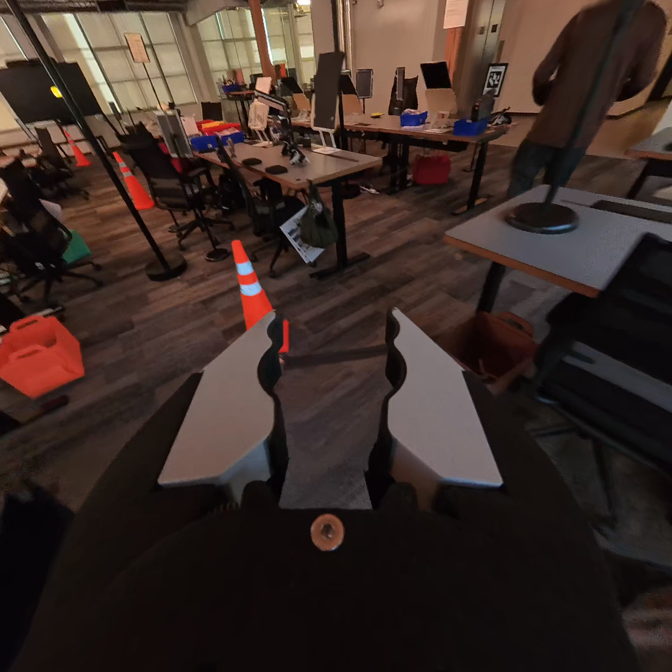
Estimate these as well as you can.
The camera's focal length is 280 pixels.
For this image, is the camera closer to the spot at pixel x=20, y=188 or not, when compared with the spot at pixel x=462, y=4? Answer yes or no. Yes
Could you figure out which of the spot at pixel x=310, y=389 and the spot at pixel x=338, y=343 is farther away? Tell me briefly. It's the spot at pixel x=338, y=343.
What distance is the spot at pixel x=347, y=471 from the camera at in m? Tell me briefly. It's 1.27 meters away.
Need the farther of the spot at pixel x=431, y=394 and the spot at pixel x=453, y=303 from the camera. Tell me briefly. the spot at pixel x=453, y=303
